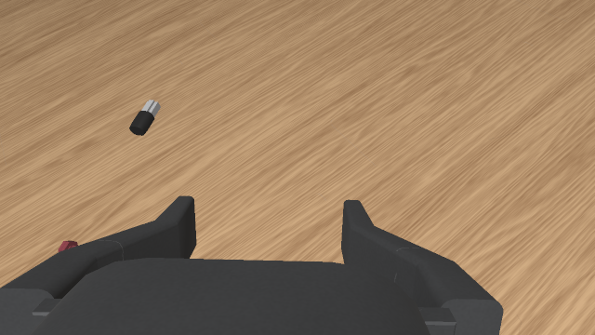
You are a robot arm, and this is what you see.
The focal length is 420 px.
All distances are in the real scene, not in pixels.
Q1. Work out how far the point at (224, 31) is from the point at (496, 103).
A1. They're about 29.0 cm apart.

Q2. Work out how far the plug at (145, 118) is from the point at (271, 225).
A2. They're about 16.5 cm apart.

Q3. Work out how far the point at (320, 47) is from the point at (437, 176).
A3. They're about 18.8 cm apart.

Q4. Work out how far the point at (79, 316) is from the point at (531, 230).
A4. They're about 26.7 cm apart.

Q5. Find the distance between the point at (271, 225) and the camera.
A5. 29.6 cm or so.

